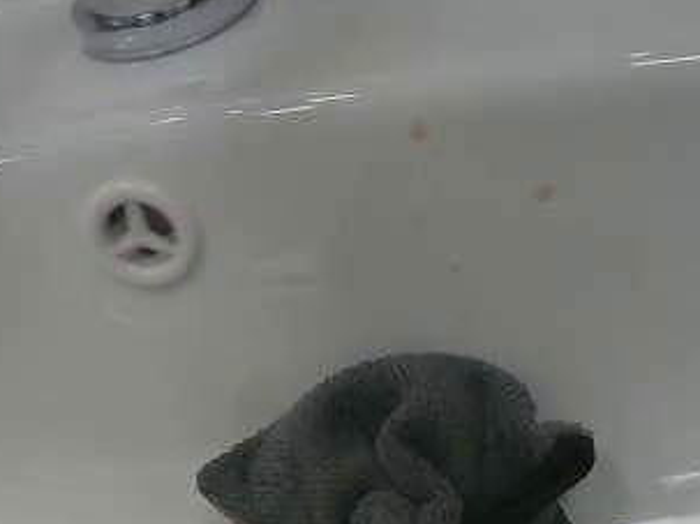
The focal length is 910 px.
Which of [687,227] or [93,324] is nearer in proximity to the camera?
[687,227]

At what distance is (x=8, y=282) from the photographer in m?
0.235

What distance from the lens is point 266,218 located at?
0.214 m

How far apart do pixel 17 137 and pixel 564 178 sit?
0.442 feet

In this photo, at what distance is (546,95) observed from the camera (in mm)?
196

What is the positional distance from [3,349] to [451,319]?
0.122 metres

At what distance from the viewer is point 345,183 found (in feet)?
0.684

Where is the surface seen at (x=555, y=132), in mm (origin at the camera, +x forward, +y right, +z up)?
(197, 44, 27)

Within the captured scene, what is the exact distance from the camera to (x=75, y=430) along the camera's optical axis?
0.824 feet

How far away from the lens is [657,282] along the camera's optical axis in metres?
0.205

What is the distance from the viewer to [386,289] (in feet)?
0.707

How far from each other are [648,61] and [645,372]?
73 millimetres

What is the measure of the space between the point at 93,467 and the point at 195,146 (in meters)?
0.102

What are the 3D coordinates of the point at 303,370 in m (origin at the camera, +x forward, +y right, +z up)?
(0.226, -0.012, -0.028)

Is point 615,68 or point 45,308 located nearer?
point 615,68

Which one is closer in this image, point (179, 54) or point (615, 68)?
point (615, 68)

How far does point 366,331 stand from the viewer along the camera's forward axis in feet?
0.722
